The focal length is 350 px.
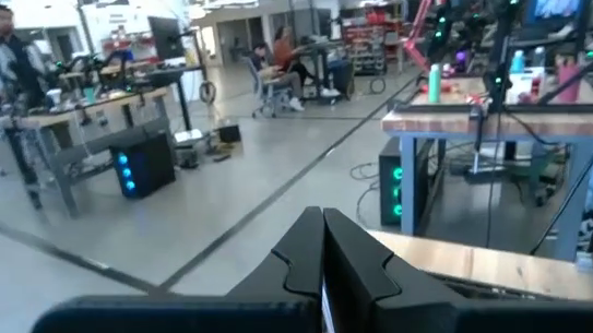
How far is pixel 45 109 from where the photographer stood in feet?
8.942

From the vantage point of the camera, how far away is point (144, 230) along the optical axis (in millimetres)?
2510

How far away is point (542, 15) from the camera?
2188 mm

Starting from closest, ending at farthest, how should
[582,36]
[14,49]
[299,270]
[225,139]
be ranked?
[299,270], [582,36], [14,49], [225,139]

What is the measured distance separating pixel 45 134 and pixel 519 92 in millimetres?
3075

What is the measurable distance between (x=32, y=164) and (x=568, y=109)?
3692mm

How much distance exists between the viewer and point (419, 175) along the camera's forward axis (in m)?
1.888

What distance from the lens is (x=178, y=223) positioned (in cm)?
256.2

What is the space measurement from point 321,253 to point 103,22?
5.333 meters

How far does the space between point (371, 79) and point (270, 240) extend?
14.550ft

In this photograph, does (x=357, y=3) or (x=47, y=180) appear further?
(x=357, y=3)

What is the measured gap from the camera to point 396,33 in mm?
5630

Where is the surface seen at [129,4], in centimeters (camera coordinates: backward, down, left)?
(-462.7, -214.2, 221.3)

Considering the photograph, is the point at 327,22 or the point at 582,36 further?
the point at 327,22

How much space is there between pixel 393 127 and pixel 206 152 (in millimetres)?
2941

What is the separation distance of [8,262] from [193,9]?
4.072 m

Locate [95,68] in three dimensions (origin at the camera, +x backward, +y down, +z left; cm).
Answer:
(-328.7, -92.7, 189.5)

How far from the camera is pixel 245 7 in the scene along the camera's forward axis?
521.9 centimetres

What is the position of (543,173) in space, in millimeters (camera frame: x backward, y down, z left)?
(-2275, 43, -1585)

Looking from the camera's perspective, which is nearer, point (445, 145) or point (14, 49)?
point (445, 145)

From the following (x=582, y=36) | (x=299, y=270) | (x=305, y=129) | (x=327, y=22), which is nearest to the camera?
(x=299, y=270)

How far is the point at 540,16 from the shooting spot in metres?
2.197

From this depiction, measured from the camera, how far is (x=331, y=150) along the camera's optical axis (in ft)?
12.009
